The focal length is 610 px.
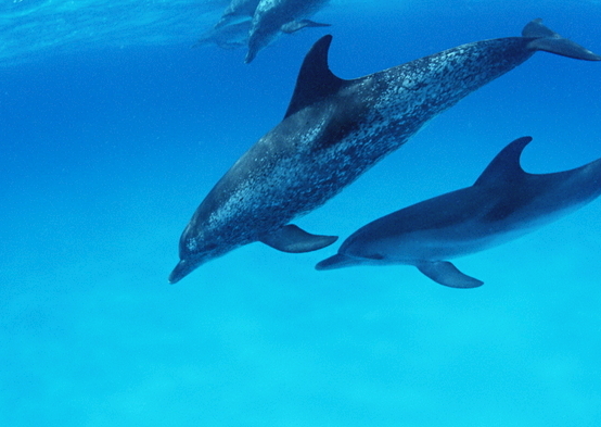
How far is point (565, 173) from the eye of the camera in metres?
5.30

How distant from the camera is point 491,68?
403 cm

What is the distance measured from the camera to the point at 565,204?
556 cm

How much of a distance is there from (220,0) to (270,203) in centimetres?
2784

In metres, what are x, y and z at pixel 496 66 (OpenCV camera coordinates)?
(1.36, -1.01, 4.02)

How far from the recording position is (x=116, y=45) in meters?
49.8

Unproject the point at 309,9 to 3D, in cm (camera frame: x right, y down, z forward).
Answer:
(15, -300, 878)

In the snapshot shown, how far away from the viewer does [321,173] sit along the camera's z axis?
4446 millimetres

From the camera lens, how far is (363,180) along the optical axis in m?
30.4

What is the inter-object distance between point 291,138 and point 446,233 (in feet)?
6.74

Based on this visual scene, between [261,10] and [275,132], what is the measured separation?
489 cm

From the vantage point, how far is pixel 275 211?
15.5ft

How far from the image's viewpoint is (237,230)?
16.0 feet

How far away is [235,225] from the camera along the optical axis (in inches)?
189

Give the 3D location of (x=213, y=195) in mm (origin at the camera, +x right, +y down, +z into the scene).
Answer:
(-659, -151, 4837)

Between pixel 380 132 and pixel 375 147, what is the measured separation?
0.19m
